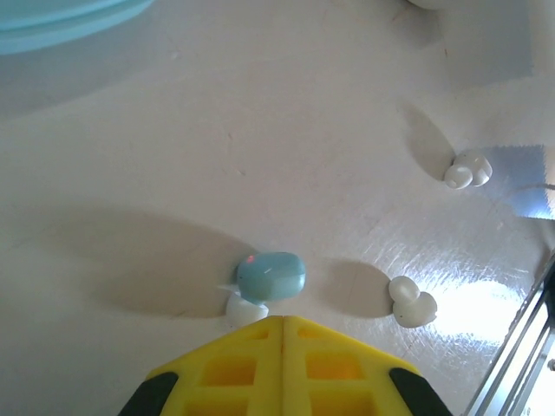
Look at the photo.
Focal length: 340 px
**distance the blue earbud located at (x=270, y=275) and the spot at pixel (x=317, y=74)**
~7.2 cm

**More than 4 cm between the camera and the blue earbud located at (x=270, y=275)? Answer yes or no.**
Yes

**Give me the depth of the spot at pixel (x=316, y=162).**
~12.1 cm

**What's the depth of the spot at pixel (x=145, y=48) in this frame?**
~8.5 cm

